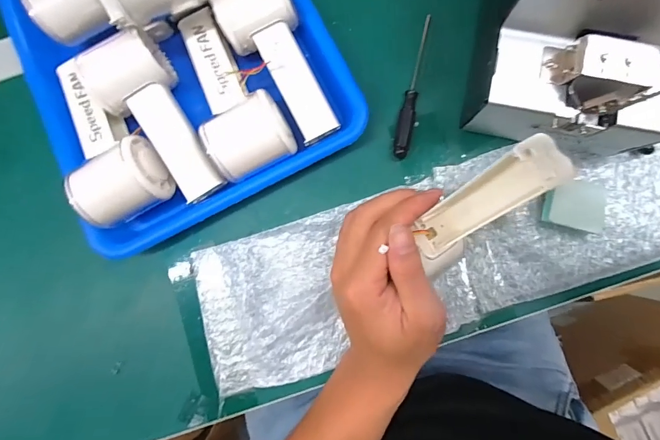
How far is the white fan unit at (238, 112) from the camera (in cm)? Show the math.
Opposite edges: (186, 16), (261, 168)
Physical size across the line of sight ≈ 14.2 cm
Size in the image = sqrt((261 - 186)^2 + (168 - 16)^2) = 169 px
Focal length ≈ 380 px
Distance = focal length * physical size / size in the image = 380 * 14.2 / 169 = 31.9 cm
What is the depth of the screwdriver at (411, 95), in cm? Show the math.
Opposite edges: (429, 14), (397, 159)
Physical size across the line of sight ≈ 12.9 cm
Size in the image = sqrt((429 - 397)^2 + (159 - 14)^2) = 148 px
Distance = focal length * physical size / size in the image = 380 * 12.9 / 148 = 33.1 cm
